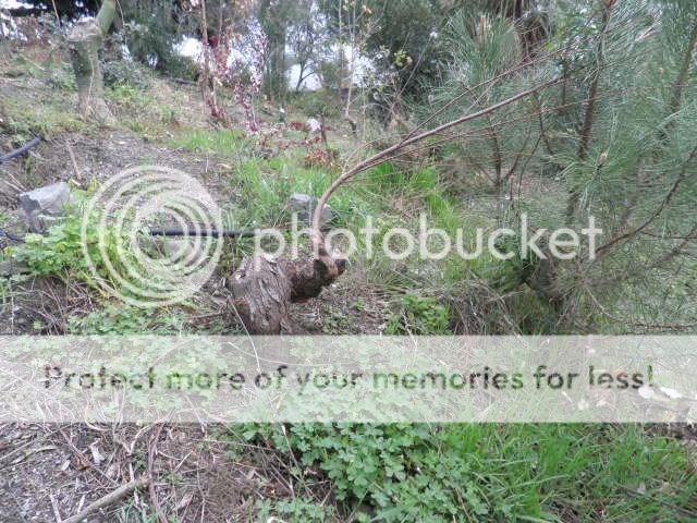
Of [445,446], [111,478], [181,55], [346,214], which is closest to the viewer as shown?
[111,478]

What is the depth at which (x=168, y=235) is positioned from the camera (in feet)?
7.27

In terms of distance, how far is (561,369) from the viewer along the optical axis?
183 centimetres

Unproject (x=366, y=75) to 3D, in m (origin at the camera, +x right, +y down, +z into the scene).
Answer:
(0.20, -2.09, 4.63)

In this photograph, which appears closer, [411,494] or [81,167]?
[411,494]

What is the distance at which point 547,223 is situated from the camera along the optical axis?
1600 millimetres

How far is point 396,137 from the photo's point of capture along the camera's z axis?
3.22 m

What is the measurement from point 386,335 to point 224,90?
14.7ft

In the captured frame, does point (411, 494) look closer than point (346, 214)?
Yes

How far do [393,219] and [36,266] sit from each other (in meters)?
2.01

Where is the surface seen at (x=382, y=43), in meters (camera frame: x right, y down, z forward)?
(0.61, -3.89, 7.30)

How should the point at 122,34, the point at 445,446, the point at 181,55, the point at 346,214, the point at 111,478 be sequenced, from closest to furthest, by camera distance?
the point at 111,478
the point at 445,446
the point at 346,214
the point at 122,34
the point at 181,55

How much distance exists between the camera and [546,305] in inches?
75.9

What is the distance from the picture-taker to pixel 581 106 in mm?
1573

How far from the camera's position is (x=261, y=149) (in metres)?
3.75

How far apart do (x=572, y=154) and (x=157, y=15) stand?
9.15 metres

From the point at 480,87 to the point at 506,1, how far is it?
994 mm

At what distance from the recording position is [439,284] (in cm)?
222

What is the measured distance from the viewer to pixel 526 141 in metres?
1.75

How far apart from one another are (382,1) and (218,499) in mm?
8074

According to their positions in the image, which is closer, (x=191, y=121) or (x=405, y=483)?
(x=405, y=483)

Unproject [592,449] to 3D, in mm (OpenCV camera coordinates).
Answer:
(910, 699, 1527)

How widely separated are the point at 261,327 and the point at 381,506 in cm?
73
